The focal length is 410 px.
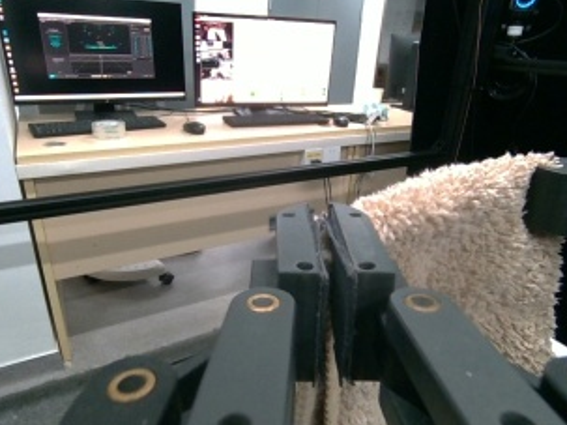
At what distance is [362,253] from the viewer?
0.274ft

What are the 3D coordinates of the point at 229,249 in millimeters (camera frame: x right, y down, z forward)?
(-295, 202, 2197)

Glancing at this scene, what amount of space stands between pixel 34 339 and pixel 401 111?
6.343 ft

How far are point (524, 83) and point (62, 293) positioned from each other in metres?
1.97

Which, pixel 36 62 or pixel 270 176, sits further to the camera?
pixel 36 62

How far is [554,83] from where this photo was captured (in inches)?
51.58

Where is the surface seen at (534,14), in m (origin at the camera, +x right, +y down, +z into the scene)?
(0.796, -0.631, 1.297)

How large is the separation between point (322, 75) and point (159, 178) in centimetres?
93.7

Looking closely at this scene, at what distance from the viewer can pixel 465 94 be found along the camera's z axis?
1.39 metres

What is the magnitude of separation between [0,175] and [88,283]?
2.876 feet

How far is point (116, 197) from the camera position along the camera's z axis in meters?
0.94

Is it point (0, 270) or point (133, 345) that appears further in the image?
point (133, 345)

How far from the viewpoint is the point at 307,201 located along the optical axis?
5.593 feet

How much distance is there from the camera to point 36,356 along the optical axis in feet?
4.27

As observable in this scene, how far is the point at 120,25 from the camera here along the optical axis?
145.5 centimetres

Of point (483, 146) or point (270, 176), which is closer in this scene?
point (270, 176)

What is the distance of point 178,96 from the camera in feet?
5.40

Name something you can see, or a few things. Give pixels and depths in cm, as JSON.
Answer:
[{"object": "monitor screens", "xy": [264, 57], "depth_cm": 170.5}]
